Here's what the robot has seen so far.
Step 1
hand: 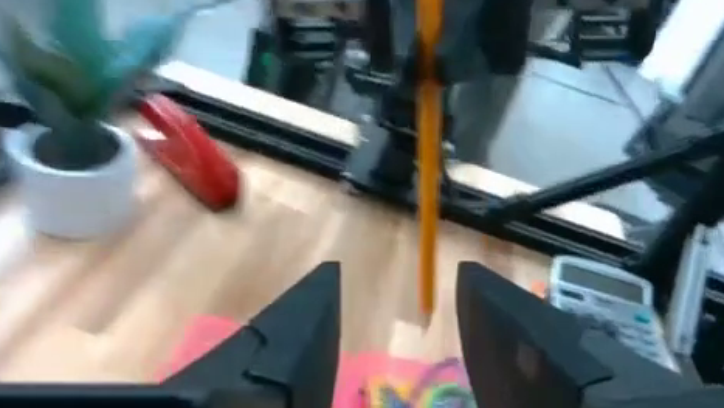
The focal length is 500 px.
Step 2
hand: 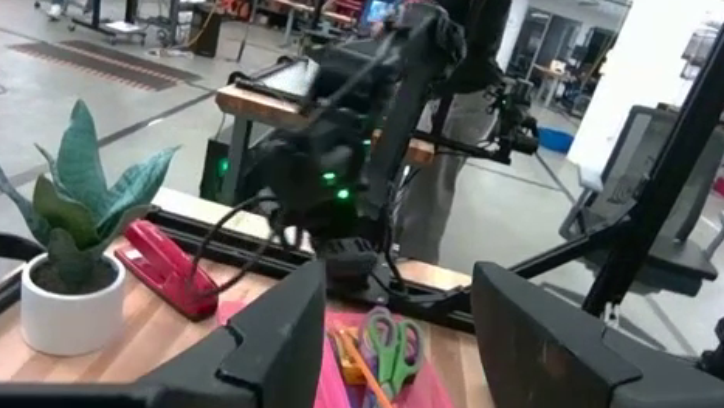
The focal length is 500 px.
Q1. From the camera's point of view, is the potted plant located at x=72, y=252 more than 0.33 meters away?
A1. Yes.

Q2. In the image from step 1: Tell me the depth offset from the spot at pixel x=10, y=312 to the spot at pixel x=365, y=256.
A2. Roughly 0.172 meters.

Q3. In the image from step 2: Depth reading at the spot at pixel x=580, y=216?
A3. It's roughly 2.428 meters from the lens.

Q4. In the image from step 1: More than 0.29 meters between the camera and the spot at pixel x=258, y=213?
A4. Yes.

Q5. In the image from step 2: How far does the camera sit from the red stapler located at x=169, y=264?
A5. Depth: 0.647 meters.

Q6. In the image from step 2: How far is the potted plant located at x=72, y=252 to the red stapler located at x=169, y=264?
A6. Roughly 0.159 meters.

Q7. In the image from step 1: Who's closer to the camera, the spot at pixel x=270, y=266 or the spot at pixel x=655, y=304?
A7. The spot at pixel x=270, y=266 is closer to the camera.

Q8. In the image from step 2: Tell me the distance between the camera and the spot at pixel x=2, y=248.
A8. Roughly 0.604 meters.

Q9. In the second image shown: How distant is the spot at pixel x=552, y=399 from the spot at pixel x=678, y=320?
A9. 3.421 meters or so.

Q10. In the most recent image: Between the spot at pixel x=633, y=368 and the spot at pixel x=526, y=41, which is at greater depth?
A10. Looks like the spot at pixel x=526, y=41.

